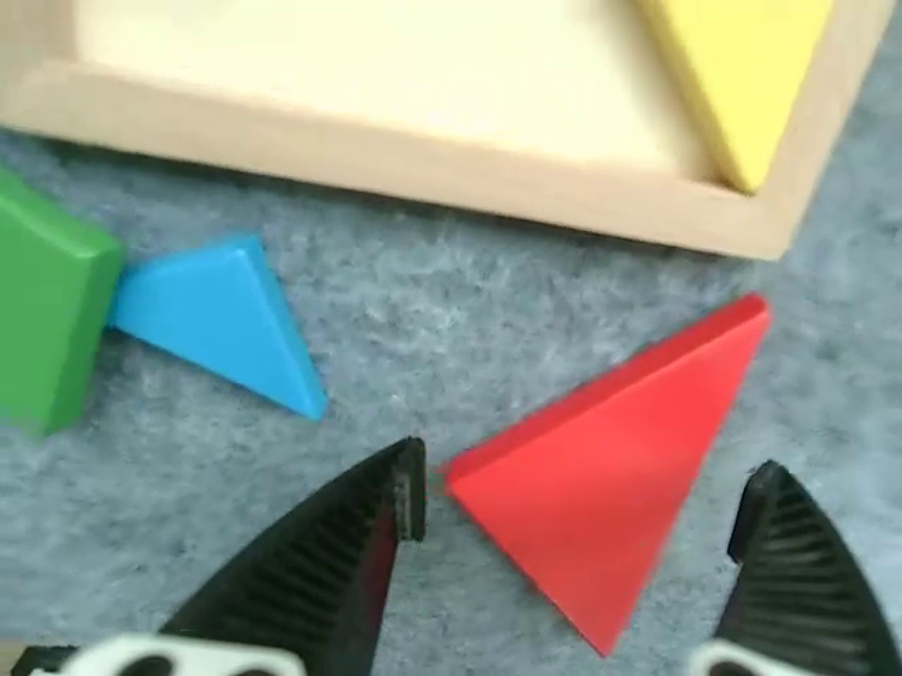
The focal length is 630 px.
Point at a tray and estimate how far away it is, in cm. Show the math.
Pixel: (423, 161)
Opposite edges: (17, 130), (840, 130)
Span in pixels = 840 − 17 = 823 px
Actual span ≈ 11.8 cm
Depth = focal length × actual span ÷ span in pixels = 630 × 11.8 ÷ 823 = 9.0 cm
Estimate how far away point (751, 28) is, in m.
0.09
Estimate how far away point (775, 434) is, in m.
0.13
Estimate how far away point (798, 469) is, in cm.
13.6
